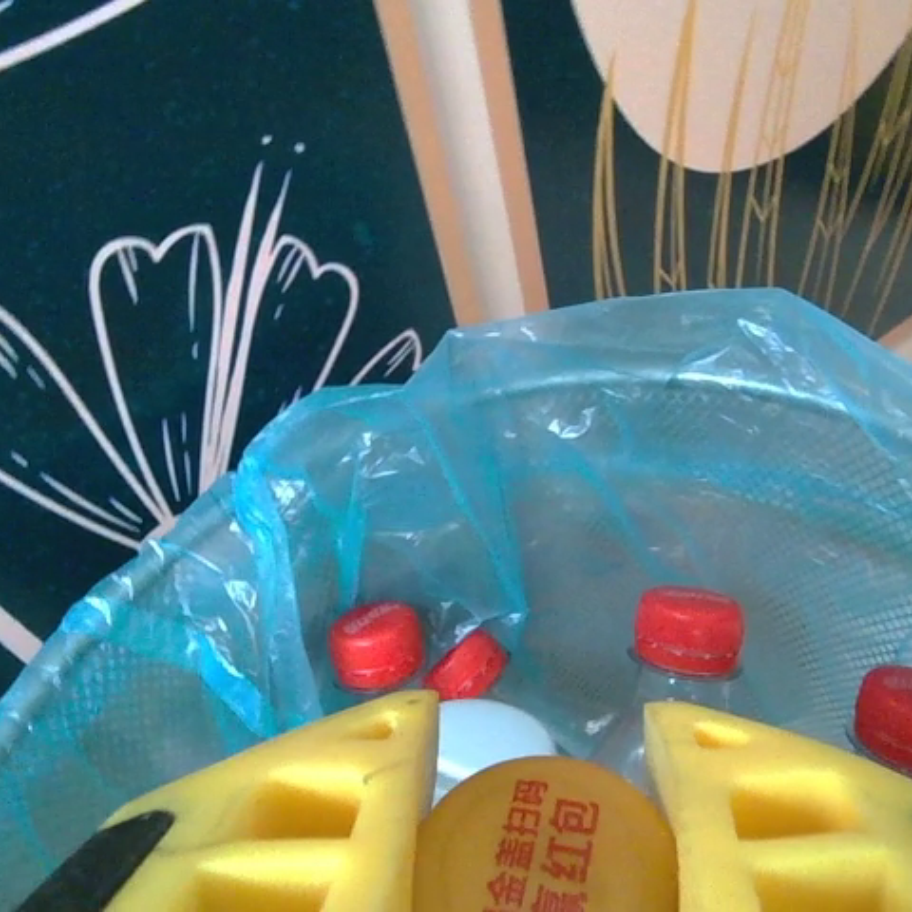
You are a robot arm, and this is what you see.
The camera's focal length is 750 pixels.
Question: Which way across the photo must the orange cap at 548,844 be dragged so that it reaches the bin at 774,323? Answer right or left.
Answer: Right

Question: For the bin at 774,323 to reach the orange cap at 548,844, which depth direction relative to the camera is needed: farther or closer?
Answer: Closer

Question: With respect to the picture, does the orange cap at 548,844 head down or up to reach the bin at 774,323?
Answer: Up

